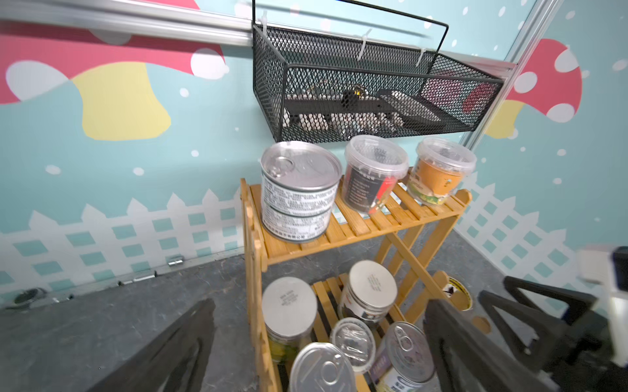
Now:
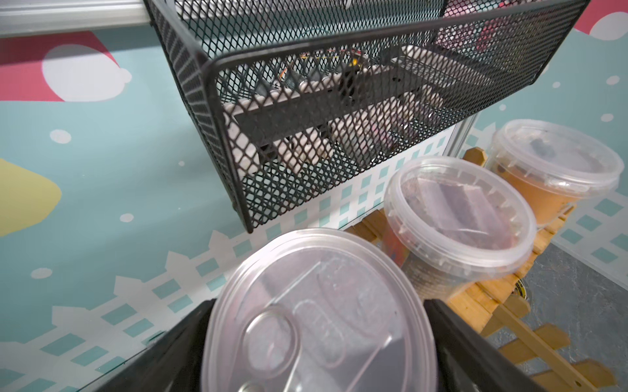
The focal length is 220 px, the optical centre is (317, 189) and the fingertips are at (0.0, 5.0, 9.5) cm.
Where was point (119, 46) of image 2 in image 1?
[229, 55]
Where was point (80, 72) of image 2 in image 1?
[207, 62]
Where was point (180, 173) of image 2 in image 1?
[235, 136]
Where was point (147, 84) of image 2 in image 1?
[236, 77]
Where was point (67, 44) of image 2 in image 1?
[207, 48]
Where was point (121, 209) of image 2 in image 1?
[195, 146]
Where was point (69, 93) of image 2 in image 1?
[198, 72]
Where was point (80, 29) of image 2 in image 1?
[215, 43]
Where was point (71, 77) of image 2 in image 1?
[202, 64]
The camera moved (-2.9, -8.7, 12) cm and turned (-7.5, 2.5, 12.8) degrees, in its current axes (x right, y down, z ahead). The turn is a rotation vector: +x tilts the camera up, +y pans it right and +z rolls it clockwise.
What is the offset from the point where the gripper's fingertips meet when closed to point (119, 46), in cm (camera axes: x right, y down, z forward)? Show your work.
In image 1: (229, 55)
Lens distortion: small, but non-square pixels can throw off triangulation
Depth by eye ≈ 17.4 cm
Right of the camera ≈ -15.8 cm
Down from the camera ≈ -10.6 cm
From the fingertips = (right, down, depth) − fingertips = (-15.8, -10.6, 17.4) − (0.0, 5.0, 9.5) = (-15.8, -15.6, 7.9) cm
Is that point where the fingertips would close? no
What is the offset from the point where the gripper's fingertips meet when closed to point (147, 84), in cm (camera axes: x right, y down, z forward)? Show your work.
In image 1: (236, 77)
Lens distortion: small, but non-square pixels can throw off triangulation
Depth by eye ≈ 19.6 cm
Right of the camera ≈ -15.2 cm
Down from the camera ≈ -8.8 cm
From the fingertips = (right, down, depth) − fingertips = (-15.2, -8.8, 19.6) − (0.0, 5.0, 9.5) = (-15.2, -13.8, 10.1) cm
Is that point where the fingertips would close? no
